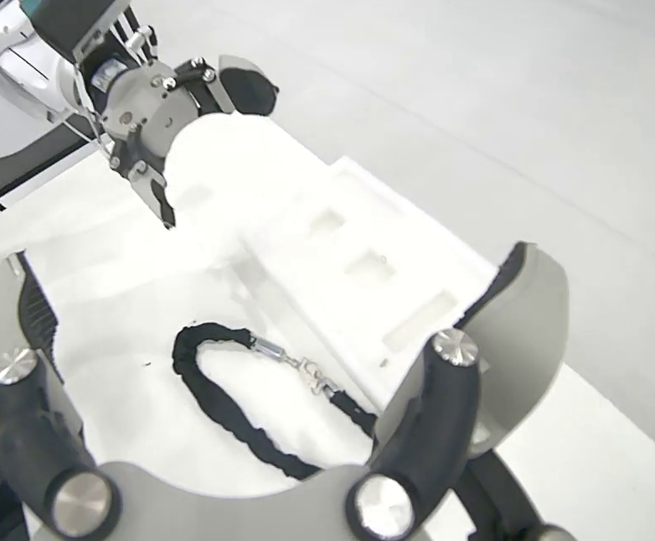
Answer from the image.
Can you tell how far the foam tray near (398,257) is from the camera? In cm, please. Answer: It's roughly 52.6 cm from the lens.
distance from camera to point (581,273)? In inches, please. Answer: It's roughly 47.2 in from the lens.
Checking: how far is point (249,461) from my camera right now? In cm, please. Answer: Roughly 45.2 cm.
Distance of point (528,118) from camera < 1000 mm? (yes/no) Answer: No
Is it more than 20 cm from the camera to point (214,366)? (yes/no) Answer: Yes
